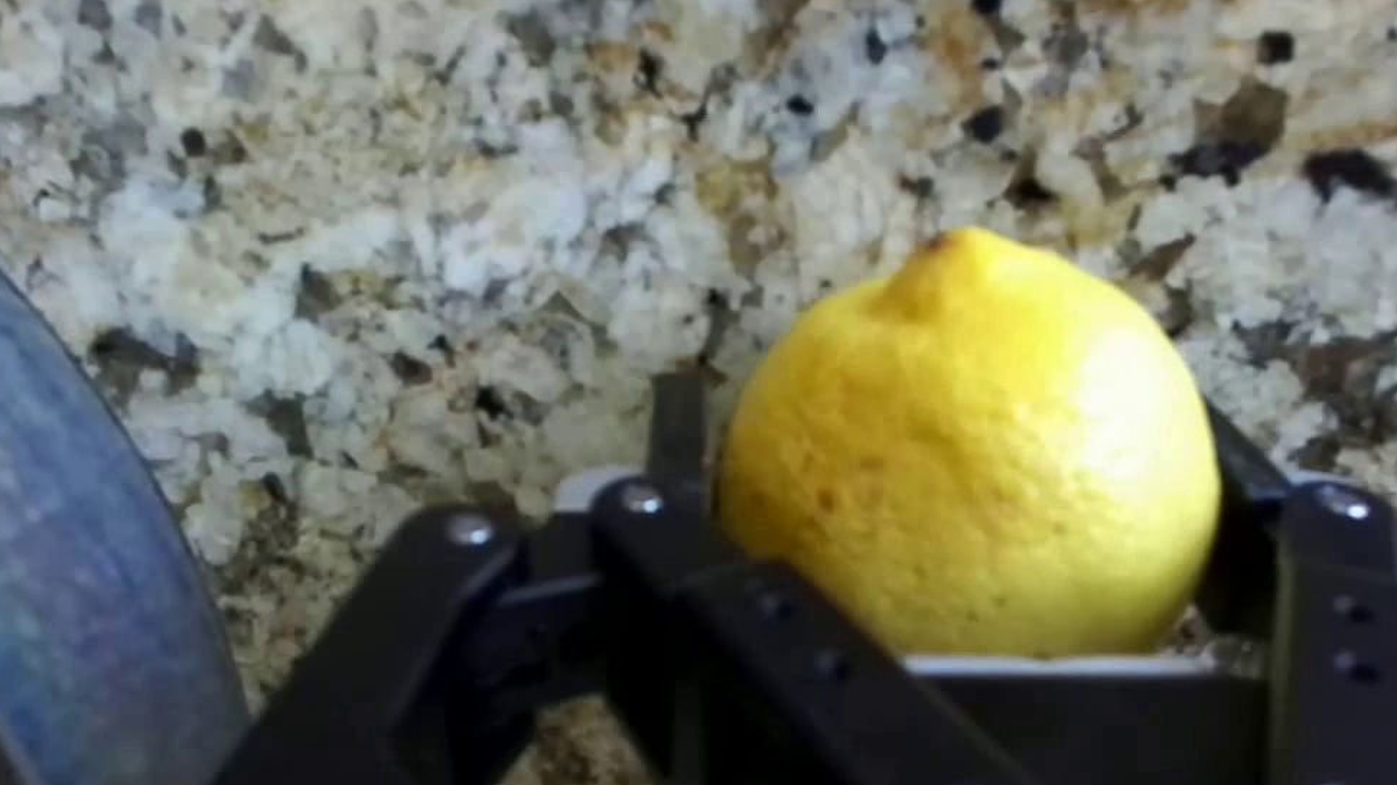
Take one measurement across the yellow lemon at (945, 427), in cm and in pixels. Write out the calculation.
Actual span ≈ 5.8 cm
Edge pixels: (794, 322), (1191, 599)
Apparent span = √((1191 - 794)² + (599 - 322)²) = 484 px
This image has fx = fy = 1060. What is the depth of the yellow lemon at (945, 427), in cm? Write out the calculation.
Distance = focal length · actual span / apparent span = 1060 · 5.8 / 484 = 12.7 cm
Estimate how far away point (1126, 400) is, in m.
0.12
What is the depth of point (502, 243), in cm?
17.5
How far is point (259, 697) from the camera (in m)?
0.20
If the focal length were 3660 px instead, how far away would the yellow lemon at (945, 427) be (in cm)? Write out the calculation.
Distance = focal length · actual span / apparent span = 3660 · 5.8 / 484 = 43.9 cm
